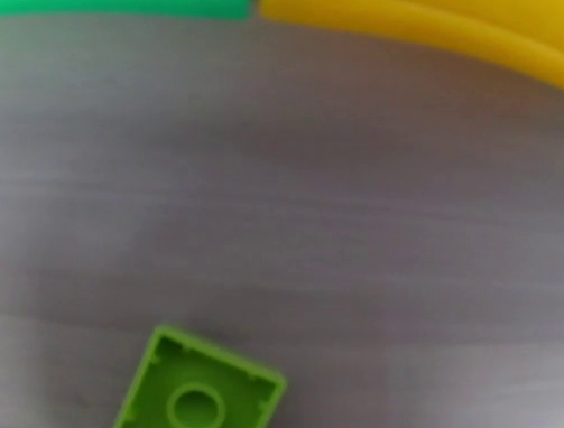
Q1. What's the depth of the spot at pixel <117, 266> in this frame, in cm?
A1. 11.1 centimeters.

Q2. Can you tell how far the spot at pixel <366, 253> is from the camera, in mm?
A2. 118 millimeters.

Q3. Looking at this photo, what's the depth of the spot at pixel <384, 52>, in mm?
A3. 121 millimeters.

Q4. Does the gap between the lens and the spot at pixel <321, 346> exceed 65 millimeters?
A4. Yes.

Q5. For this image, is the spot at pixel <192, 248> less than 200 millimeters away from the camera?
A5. Yes.

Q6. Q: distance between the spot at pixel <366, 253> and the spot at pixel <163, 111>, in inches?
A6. 2.5 inches.

